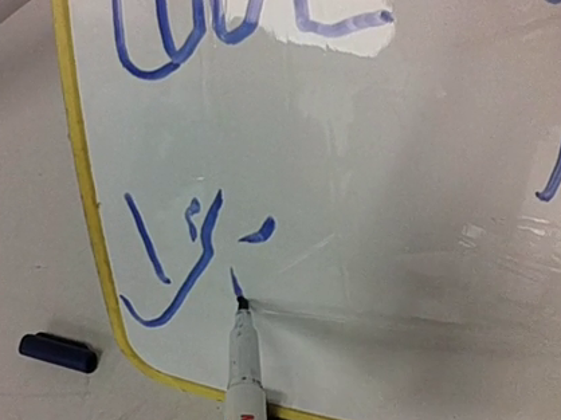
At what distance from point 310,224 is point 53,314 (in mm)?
166

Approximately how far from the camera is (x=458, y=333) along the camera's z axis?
12.1 centimetres

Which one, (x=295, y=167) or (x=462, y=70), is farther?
(x=295, y=167)

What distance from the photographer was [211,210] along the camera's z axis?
0.420ft

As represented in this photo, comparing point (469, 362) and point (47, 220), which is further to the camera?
point (47, 220)

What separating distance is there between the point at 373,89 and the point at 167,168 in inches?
2.37

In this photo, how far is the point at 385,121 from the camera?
0.338 feet

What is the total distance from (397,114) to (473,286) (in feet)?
0.16

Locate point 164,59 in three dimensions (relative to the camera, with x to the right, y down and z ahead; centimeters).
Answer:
(-2.9, -3.9, 11.2)

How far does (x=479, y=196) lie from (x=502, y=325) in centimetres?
3.9

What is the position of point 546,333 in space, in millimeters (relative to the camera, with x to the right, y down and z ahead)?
(75, 32, 112)

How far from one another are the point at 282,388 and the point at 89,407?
99mm

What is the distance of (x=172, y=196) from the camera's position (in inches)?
5.11

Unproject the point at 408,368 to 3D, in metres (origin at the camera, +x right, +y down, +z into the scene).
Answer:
(0.039, 0.047, 0.131)

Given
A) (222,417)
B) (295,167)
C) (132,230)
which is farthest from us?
(222,417)

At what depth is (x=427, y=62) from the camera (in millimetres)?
94

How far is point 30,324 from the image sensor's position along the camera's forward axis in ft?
0.70

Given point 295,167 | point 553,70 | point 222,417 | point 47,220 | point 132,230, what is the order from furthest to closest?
point 47,220 → point 222,417 → point 132,230 → point 295,167 → point 553,70

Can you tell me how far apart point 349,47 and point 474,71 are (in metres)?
0.03

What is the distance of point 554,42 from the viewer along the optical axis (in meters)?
0.08

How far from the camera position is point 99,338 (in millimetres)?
205

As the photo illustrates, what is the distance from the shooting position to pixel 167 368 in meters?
0.17

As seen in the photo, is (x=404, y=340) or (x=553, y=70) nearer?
(x=553, y=70)
